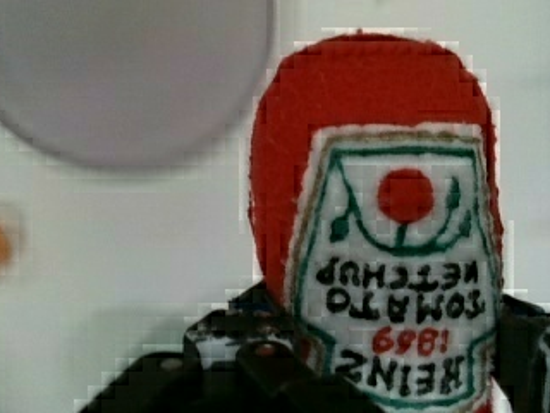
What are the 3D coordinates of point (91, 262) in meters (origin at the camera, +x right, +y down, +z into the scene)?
(-0.139, 0.043, 0.402)

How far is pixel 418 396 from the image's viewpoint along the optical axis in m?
0.128

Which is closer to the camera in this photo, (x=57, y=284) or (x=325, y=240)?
(x=325, y=240)

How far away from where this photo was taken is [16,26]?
0.411m

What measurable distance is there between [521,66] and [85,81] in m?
0.331

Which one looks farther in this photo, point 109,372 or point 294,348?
point 109,372

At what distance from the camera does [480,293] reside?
0.429 ft

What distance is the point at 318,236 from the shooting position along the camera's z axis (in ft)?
0.419

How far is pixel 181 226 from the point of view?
404 mm

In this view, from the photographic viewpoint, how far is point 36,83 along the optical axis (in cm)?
40.9

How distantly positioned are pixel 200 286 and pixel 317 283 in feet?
0.931

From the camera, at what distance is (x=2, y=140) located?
41.0 centimetres

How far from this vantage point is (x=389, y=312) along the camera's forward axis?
12.7 cm

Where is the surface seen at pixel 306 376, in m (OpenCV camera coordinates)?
(0.006, 0.031, 0.098)

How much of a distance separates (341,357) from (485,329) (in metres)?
0.037

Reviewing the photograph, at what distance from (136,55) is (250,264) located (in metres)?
0.182

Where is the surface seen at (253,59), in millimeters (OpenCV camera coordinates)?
(-17, -114, 410)

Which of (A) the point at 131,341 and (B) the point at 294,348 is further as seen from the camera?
(A) the point at 131,341

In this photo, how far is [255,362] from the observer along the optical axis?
0.345 ft

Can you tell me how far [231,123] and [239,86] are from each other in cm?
2.9

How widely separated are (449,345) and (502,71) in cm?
32.8
